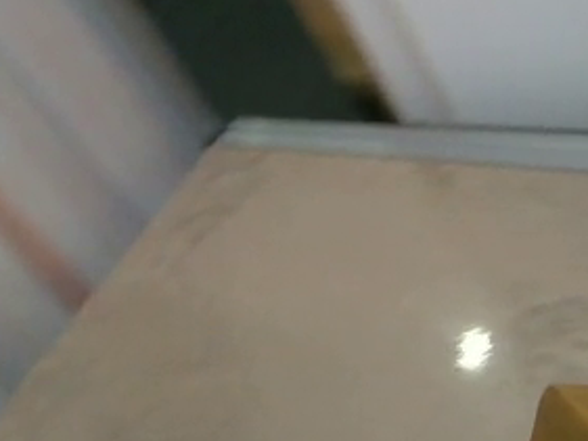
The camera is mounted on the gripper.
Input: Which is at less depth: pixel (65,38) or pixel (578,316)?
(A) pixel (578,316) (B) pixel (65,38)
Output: A
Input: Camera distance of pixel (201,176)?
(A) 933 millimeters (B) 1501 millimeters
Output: A
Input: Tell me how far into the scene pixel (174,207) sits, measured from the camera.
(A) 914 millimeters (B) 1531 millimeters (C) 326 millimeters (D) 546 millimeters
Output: A
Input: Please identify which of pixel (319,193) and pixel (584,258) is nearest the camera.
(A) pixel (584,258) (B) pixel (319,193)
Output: A
